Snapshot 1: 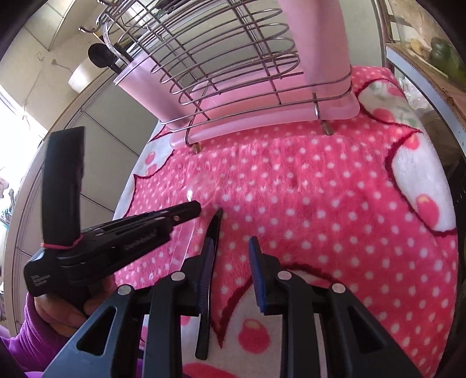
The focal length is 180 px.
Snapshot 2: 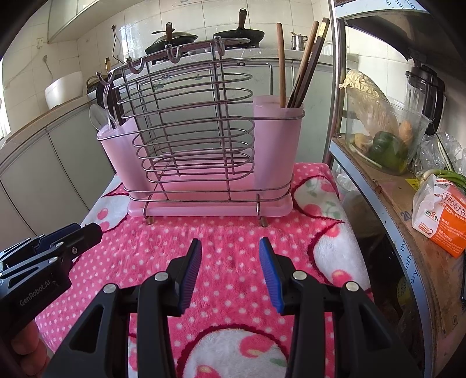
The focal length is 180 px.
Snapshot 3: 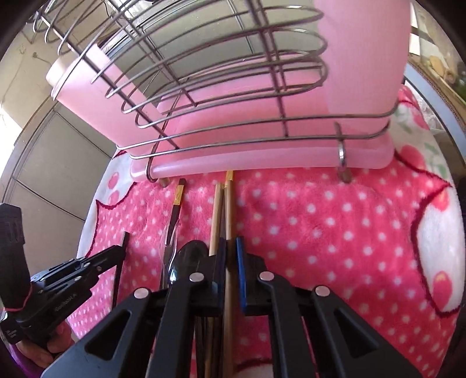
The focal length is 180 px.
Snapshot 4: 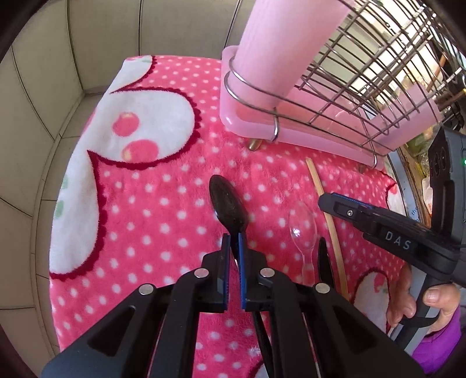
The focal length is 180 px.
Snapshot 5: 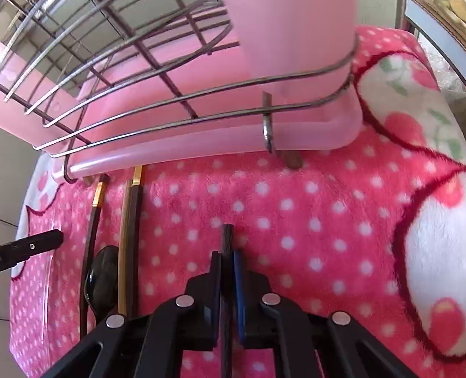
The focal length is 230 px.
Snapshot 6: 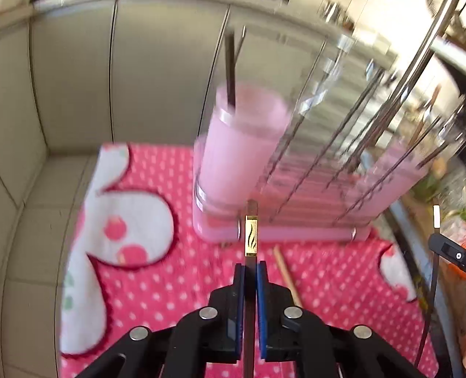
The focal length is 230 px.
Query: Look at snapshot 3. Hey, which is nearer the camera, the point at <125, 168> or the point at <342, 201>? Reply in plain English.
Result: The point at <342, 201> is nearer the lens.
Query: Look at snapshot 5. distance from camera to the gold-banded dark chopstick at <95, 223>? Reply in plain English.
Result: It's about 16.1 centimeters away.
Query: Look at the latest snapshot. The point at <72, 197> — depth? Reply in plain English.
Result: Close to 76.3 centimeters.
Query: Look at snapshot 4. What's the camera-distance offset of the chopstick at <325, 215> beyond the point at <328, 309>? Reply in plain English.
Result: The chopstick at <325, 215> is 12.0 centimeters farther back.
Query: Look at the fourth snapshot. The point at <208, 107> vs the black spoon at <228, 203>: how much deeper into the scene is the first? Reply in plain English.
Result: Approximately 4.9 centimeters.
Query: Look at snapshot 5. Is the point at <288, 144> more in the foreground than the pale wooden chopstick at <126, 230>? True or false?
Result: True.
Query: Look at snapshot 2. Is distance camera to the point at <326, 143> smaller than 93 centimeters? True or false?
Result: True.
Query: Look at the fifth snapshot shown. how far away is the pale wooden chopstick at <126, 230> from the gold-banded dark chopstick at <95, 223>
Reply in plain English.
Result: Close to 4.4 centimeters.
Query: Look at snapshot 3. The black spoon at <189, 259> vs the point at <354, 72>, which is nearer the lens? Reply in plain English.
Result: Pretty sure it's the point at <354, 72>.
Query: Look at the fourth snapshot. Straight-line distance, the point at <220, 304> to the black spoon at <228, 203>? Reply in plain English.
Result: Roughly 8.2 centimeters in a straight line.
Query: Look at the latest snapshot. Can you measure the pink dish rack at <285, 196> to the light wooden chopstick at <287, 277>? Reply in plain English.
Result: 10.2 centimeters
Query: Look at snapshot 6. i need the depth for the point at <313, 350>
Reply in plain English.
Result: About 5.4 centimeters from the camera.
